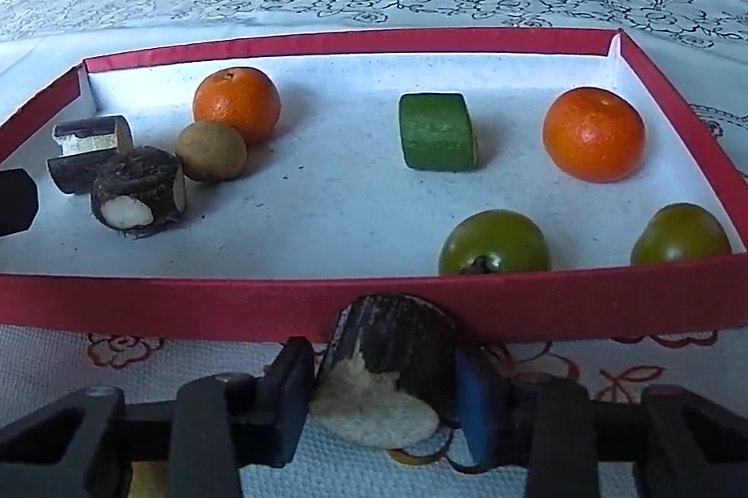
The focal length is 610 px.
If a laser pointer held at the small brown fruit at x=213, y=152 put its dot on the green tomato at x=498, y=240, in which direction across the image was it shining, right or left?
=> right
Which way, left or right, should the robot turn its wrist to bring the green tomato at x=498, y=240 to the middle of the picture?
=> right
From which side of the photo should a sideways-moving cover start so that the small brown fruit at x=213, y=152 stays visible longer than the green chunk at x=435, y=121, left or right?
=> right
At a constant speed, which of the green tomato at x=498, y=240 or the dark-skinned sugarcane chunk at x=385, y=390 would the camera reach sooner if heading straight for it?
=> the dark-skinned sugarcane chunk
